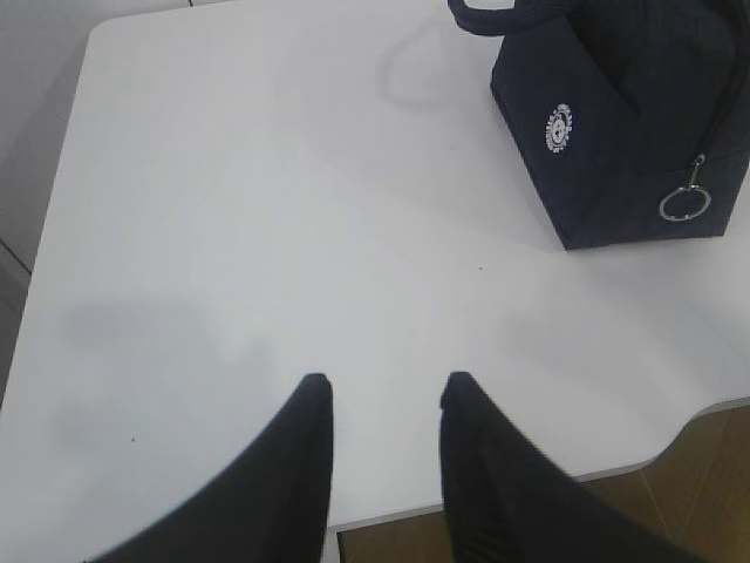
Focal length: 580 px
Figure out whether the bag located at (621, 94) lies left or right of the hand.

right

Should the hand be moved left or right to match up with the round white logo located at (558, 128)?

right

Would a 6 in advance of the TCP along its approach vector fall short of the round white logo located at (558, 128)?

Yes.

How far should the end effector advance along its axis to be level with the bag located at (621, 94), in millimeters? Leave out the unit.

275

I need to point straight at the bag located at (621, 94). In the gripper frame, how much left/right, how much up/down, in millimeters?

right 150; up 40

